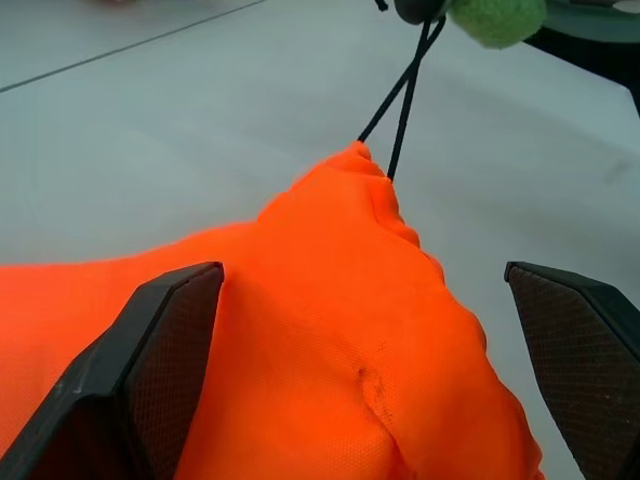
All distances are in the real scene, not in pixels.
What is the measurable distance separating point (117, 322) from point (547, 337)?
0.265ft

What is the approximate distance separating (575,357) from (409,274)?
0.117 ft

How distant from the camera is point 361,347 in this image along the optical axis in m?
0.085

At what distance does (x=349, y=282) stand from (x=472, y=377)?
0.033 metres

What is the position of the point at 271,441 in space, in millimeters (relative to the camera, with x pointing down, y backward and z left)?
(40, -84, 10)

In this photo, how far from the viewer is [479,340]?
0.085 meters

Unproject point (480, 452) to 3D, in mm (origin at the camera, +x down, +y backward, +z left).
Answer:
(39, -76, -29)

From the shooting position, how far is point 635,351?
61 mm

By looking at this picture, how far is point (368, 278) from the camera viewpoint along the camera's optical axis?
96 millimetres

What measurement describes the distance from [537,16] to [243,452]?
16.8cm

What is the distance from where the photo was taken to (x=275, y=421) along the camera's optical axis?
86 mm

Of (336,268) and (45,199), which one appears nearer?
(336,268)

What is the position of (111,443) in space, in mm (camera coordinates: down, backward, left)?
(28, -59, 29)

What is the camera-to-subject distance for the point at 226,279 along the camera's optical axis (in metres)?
0.111

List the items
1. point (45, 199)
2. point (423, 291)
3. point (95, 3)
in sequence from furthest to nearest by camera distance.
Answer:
point (95, 3)
point (45, 199)
point (423, 291)

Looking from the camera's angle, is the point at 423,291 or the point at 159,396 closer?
the point at 159,396

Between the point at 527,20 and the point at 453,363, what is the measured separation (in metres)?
0.134

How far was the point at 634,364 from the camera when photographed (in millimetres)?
60

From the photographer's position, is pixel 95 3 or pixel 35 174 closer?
pixel 35 174

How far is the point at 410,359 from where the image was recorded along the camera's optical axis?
0.079m

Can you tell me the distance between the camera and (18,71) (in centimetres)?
23.1

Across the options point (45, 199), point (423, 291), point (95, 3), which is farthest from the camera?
point (95, 3)
